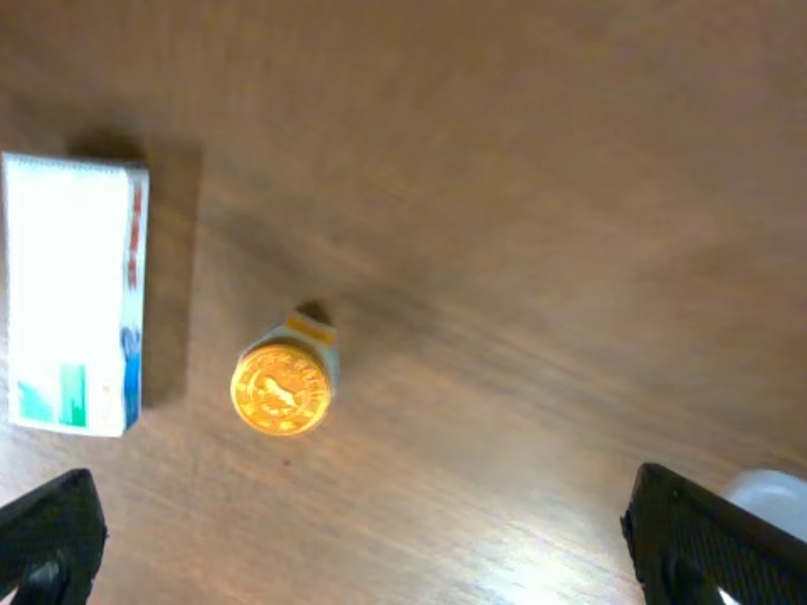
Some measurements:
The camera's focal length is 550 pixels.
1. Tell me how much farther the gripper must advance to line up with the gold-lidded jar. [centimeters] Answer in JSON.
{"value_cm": 10.8}
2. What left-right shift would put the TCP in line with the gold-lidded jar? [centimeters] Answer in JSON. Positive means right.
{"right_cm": -3.3}
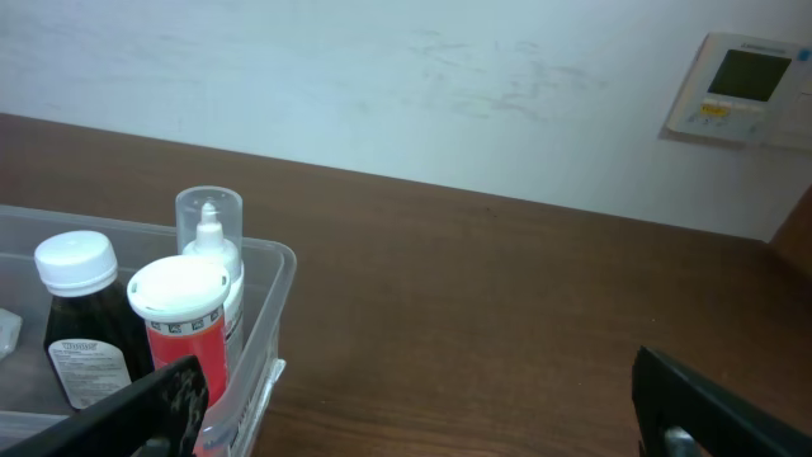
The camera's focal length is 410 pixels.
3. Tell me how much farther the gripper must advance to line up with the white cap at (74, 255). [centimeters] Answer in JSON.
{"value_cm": 9.5}
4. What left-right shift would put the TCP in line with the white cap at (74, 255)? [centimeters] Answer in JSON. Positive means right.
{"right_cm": -15.4}
